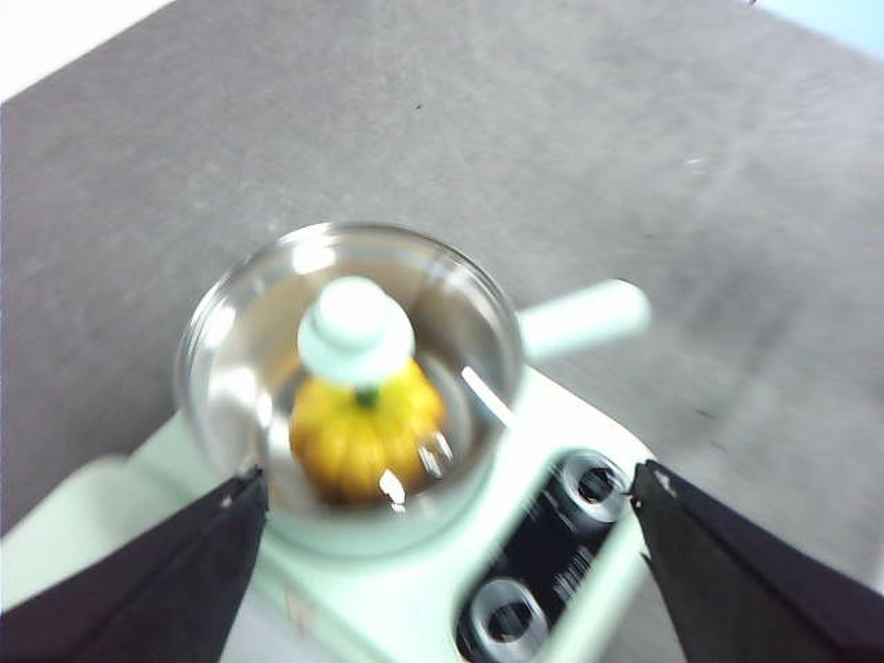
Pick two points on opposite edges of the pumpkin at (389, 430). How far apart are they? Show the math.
Physical size ~ 6.9 cm
Edges: (292, 448), (443, 421)
Apparent size = sqrt((443 - 292)**2 + (448 - 421)**2) = 153 px
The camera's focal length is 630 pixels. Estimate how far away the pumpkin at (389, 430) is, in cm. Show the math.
Depth = focal length * physical size / apparent size = 630 * 6.9 / 153 = 28.4 cm
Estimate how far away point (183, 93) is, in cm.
57.4
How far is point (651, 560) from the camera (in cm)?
11.3
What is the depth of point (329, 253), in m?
0.318
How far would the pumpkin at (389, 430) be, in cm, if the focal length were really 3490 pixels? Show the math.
Depth = focal length * physical size / apparent size = 3490 * 6.9 / 153 = 157.4 cm
